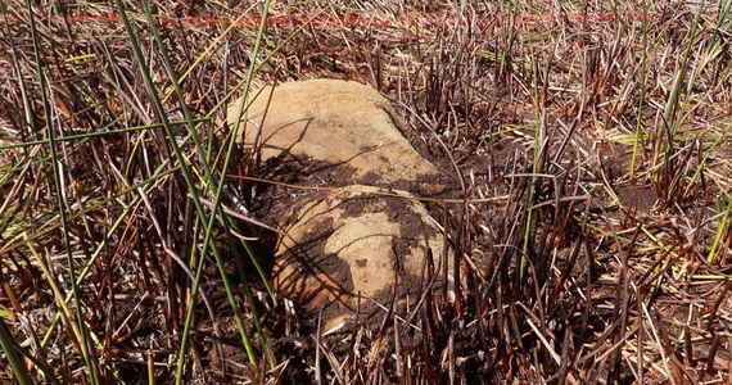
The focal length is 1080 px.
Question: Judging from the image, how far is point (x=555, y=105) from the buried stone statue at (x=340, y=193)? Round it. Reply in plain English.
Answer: I'd say 0.7 metres.

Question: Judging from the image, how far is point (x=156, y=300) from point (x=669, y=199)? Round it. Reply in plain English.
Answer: I'd say 0.9 metres.

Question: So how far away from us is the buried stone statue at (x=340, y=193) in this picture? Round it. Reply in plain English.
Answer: About 1.8 metres.

